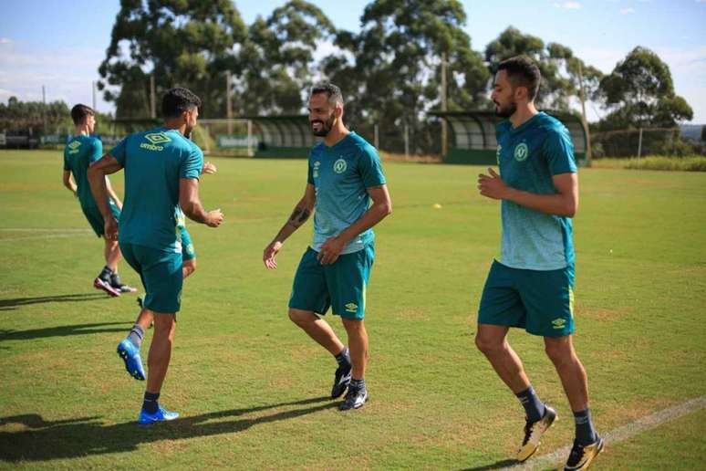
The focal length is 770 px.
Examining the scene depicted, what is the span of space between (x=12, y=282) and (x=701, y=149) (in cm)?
4056

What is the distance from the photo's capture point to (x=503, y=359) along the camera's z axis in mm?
4660

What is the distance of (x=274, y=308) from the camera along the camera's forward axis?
8.41 m

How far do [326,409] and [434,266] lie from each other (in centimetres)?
582

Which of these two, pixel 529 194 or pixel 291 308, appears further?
pixel 291 308

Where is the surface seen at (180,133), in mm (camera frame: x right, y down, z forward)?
(-1172, -689, 5246)

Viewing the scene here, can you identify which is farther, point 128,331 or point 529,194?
point 128,331

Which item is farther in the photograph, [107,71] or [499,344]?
[107,71]

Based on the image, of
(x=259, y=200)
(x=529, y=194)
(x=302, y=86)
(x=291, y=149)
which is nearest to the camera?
(x=529, y=194)

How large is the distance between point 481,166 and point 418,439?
41149mm

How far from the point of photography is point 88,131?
9.58 m

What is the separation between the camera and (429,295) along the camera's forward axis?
29.8 ft

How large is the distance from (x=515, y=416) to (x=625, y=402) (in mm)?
830

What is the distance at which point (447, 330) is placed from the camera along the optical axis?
7.47 metres

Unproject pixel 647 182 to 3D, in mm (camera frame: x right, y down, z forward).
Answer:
(11295, -2049, 29719)

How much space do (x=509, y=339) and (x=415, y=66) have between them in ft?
185

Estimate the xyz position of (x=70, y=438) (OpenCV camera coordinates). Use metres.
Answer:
(-1.78, 1.28, 4.88)

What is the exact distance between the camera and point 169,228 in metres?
5.18

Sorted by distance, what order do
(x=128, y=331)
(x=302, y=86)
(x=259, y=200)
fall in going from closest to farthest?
(x=128, y=331)
(x=259, y=200)
(x=302, y=86)

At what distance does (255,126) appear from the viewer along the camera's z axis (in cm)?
6066

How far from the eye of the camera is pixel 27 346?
7.03 m

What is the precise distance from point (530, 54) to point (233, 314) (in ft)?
188

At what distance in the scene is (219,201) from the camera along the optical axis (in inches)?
826
